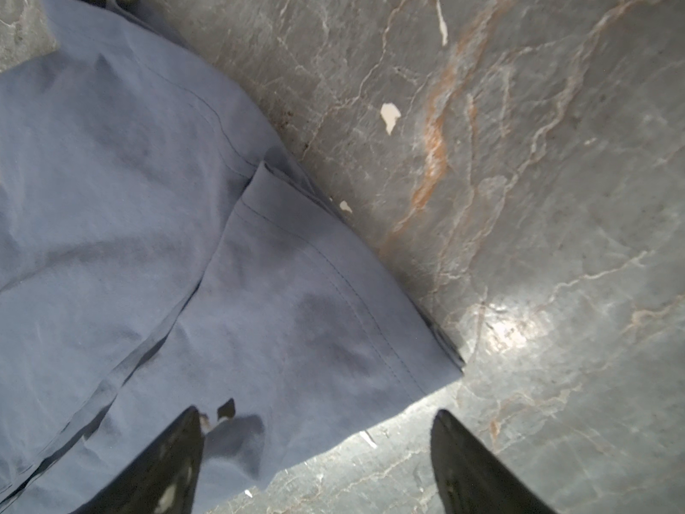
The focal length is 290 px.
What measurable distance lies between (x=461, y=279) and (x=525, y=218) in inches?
1.26

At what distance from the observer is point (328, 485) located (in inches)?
6.37

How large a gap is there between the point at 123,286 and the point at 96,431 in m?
0.104

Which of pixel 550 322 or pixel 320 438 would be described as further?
pixel 320 438

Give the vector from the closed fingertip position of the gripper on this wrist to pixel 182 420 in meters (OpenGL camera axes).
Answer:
(-0.039, 0.005, 0.013)

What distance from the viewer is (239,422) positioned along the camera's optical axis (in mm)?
161

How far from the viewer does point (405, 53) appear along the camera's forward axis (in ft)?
0.371

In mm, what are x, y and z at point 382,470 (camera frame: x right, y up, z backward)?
(20, -104, -152)

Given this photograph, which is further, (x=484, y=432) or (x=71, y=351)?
(x=71, y=351)

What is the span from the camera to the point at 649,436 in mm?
123

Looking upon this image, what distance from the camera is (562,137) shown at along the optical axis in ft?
0.358

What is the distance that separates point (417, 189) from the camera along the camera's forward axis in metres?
0.122

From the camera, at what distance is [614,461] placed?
0.128 metres

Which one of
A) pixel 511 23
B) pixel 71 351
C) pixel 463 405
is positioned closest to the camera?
pixel 511 23

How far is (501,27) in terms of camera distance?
0.348 feet

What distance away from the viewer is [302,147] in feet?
0.419

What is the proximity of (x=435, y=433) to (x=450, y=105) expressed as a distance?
10.9 cm

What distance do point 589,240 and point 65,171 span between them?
0.803 ft

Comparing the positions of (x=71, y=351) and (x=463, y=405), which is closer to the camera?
(x=463, y=405)

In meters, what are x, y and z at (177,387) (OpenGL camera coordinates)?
(-0.095, -0.070, -0.159)

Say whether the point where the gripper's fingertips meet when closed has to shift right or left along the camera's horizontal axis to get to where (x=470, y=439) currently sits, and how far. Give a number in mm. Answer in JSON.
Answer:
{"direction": "right", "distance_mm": 41}

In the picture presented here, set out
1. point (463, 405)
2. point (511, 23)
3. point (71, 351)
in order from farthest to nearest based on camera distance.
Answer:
point (71, 351), point (463, 405), point (511, 23)

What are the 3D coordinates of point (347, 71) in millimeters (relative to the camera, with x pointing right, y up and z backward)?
(2, 71, -118)

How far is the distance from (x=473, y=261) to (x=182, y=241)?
136 millimetres

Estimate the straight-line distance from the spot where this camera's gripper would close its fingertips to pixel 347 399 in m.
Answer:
0.053

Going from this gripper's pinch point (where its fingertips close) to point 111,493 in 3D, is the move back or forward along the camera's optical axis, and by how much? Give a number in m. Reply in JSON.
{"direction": "back", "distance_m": 0.036}

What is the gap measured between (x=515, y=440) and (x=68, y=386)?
0.845 ft
